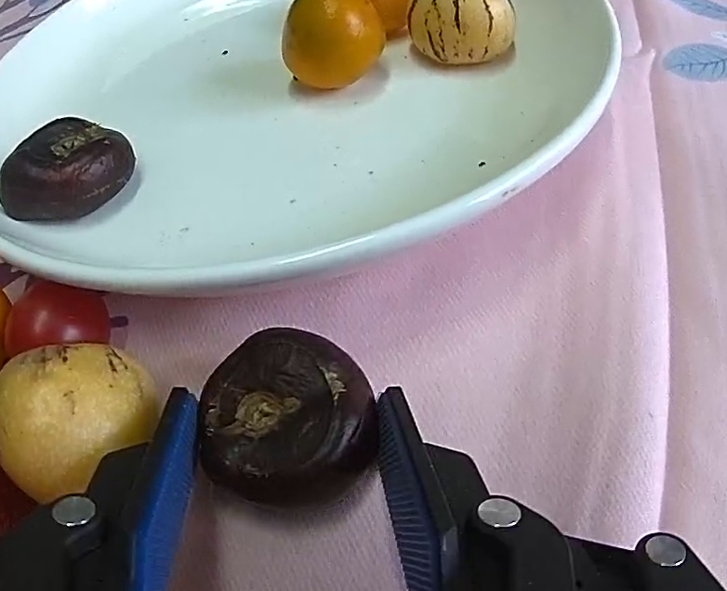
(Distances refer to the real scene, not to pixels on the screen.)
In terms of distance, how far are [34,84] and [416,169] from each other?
17.9 centimetres

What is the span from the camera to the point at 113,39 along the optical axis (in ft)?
0.81

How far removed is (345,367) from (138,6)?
241 millimetres

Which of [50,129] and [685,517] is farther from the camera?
[50,129]

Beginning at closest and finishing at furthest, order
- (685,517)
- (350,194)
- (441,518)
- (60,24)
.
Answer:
(441,518), (685,517), (350,194), (60,24)

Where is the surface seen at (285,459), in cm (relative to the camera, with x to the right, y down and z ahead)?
(-1.4, 3.2, 10.7)

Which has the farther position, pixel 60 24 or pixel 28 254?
pixel 60 24

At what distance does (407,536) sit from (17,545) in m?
0.06

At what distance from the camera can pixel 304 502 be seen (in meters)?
0.11

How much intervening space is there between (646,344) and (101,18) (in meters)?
0.28

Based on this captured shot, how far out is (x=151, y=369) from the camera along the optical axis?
0.482ft

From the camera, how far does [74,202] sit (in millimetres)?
161

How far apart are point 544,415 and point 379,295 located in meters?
0.05

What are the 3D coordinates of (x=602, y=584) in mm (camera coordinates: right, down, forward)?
(36, 42, 71)

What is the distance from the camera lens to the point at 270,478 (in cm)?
10.6

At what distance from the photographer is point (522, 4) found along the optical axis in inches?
8.14

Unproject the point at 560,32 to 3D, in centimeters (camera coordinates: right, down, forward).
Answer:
(7.5, -9.4, 18.5)

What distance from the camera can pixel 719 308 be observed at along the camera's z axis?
0.436 feet

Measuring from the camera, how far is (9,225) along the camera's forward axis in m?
0.15

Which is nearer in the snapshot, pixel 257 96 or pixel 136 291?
pixel 136 291

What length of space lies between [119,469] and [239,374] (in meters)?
0.04

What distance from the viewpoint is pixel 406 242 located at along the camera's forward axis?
0.12m

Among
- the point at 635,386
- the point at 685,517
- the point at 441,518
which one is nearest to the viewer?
the point at 441,518
